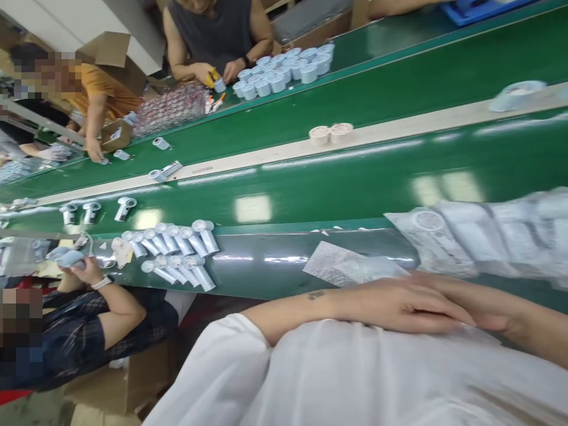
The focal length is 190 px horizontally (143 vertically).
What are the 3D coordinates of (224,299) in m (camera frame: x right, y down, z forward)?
(-0.452, 0.879, 1.349)

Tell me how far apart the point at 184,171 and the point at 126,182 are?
341mm

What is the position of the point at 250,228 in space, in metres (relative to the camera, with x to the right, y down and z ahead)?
(-0.118, 0.073, 0.640)

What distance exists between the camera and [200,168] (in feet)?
2.423

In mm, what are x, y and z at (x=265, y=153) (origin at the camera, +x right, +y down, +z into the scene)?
(-76, -304, 727)

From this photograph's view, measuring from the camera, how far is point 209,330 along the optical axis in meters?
0.254

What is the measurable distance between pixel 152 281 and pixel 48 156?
143.6 centimetres

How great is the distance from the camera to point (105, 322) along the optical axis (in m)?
0.471

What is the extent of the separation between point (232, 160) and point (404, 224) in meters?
0.608

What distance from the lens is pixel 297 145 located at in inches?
27.40

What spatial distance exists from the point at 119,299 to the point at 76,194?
92.3 centimetres

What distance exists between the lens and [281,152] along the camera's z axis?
71.2cm

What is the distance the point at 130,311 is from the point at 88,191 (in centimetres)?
91.1

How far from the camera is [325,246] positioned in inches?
22.83

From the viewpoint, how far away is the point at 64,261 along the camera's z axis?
18.62 inches

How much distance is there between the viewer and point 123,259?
66.0 cm

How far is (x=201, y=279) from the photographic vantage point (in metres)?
0.553
